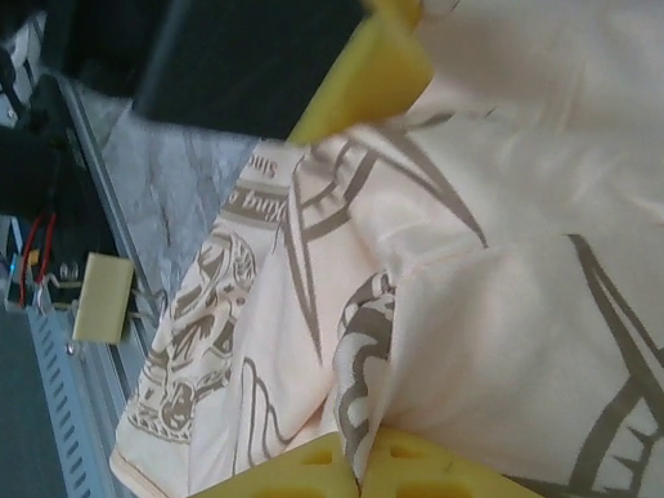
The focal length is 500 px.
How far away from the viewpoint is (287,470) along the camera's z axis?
74 millimetres

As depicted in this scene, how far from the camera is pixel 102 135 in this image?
359 mm

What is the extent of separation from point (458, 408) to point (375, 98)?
7.2cm

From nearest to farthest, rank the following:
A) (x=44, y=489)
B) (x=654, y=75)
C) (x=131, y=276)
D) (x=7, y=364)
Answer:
(x=654, y=75) → (x=131, y=276) → (x=44, y=489) → (x=7, y=364)

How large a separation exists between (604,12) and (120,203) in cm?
28.5

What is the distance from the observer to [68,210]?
1.171 ft

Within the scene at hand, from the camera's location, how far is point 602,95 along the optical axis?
14.6cm

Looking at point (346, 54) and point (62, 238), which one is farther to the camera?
point (62, 238)

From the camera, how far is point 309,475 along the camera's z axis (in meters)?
0.072

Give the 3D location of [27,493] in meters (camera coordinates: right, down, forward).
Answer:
(-0.213, 0.171, 0.352)

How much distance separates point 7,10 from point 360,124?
75 mm

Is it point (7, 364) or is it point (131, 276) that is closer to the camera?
point (131, 276)

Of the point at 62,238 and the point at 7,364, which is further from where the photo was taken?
the point at 7,364

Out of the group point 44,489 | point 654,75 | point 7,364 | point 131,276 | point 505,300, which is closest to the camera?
point 505,300

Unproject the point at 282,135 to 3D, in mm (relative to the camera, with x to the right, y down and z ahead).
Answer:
(-11, -26, 118)

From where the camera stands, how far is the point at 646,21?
0.147 metres

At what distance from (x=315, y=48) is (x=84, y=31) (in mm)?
49

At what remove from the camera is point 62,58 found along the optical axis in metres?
0.110

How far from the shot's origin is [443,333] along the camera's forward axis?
9.7 cm

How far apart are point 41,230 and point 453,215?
0.353 m

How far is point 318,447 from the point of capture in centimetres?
8.2

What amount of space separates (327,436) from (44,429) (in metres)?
0.344

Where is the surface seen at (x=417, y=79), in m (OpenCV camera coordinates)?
(0.021, -0.041, 0.122)
